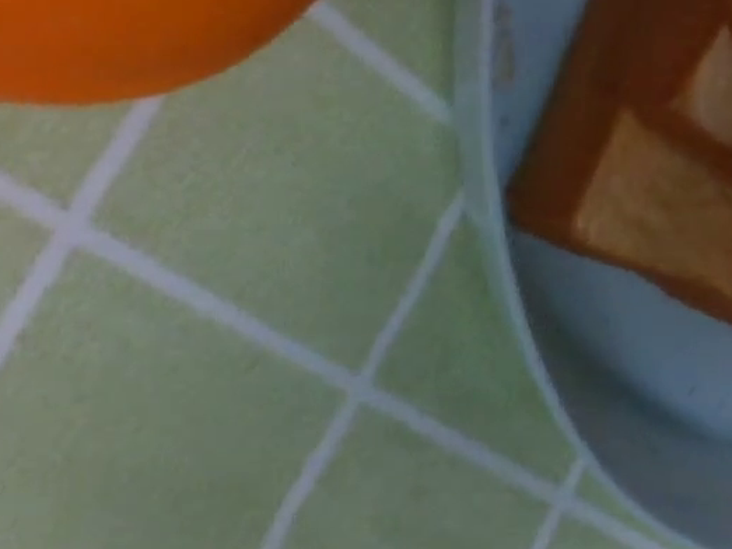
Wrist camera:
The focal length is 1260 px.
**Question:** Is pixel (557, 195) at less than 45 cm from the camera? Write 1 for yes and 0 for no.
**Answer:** 1

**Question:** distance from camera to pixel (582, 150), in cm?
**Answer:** Approx. 18.0 cm.

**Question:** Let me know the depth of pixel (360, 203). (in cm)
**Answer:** Approx. 18.1 cm.

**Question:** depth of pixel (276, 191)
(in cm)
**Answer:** Approx. 17.4 cm.

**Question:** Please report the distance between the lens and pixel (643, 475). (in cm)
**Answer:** Approx. 20.0 cm.

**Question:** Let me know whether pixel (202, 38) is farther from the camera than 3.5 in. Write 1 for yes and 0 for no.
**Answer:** 1

